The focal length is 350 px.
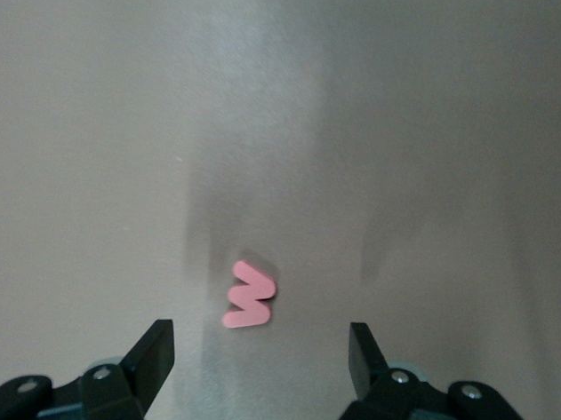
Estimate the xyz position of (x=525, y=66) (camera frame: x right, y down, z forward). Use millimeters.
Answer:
(126, -74, 175)

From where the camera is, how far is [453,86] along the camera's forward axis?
0.178 m

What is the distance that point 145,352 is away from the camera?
0.127 meters

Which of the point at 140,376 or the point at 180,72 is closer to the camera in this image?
the point at 140,376

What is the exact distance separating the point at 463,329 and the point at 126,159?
0.204m

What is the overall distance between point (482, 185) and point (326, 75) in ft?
0.327

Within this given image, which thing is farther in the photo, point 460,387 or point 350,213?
point 350,213

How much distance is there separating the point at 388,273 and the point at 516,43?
136mm

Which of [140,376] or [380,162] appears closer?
[140,376]

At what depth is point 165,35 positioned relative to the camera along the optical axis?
19.0 cm

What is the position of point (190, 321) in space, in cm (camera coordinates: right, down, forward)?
(-5.0, 6.2, 19.0)

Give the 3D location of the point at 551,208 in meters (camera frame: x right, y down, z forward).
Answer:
(0.139, -0.001, 0.174)

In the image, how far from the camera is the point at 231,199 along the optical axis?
188 mm

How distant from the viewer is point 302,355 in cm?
18.5

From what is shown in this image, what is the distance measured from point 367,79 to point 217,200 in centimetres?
10.3

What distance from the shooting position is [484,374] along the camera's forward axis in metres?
0.177

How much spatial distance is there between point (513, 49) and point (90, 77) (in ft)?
0.745

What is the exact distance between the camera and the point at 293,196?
18.5 centimetres

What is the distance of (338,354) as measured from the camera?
18.3cm

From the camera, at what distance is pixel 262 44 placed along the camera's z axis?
0.609ft

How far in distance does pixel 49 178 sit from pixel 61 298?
0.069 meters
